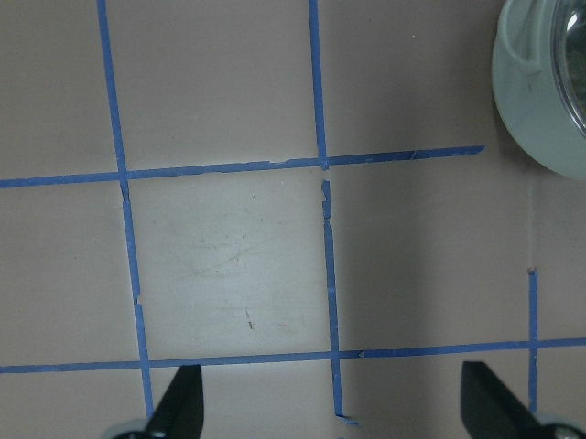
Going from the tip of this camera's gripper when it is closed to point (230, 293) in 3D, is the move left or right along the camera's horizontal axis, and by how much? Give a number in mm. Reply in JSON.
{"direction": "left", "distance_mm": 94}

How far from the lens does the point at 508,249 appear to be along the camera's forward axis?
500 mm

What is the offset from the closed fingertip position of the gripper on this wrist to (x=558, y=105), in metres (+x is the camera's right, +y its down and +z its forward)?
(0.206, -0.153, 0.191)

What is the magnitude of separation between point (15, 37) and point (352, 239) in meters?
0.457

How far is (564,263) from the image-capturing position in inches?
19.65

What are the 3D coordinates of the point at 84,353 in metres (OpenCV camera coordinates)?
(-0.271, 0.173, 0.540)

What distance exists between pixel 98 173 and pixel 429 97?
0.397 m

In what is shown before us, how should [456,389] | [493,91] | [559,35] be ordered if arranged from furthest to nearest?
[456,389], [493,91], [559,35]

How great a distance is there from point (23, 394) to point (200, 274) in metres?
0.291

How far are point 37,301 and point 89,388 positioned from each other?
0.130 meters

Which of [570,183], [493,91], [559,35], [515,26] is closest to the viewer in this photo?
[559,35]

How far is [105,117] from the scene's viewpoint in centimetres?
49.6

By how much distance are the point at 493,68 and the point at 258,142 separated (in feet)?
0.860

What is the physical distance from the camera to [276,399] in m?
0.538

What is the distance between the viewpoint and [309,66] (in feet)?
1.573

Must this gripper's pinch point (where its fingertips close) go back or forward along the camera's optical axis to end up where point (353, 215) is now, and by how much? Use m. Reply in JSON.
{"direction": "forward", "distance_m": 0.341}

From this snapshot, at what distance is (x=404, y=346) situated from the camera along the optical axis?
0.522m

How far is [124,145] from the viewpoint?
0.500m

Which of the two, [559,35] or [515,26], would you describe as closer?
[559,35]

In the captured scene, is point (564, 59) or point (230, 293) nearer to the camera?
point (564, 59)

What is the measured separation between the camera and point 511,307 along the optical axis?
50.9 cm

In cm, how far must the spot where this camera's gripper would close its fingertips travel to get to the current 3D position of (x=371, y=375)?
40.2

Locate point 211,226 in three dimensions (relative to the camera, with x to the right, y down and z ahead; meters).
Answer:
(-0.103, 0.009, 0.510)

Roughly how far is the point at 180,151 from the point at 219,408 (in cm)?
32.9

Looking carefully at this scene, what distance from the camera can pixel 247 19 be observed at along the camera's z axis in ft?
1.557

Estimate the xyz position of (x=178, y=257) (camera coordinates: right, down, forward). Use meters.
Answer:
(-0.145, 0.047, 0.517)
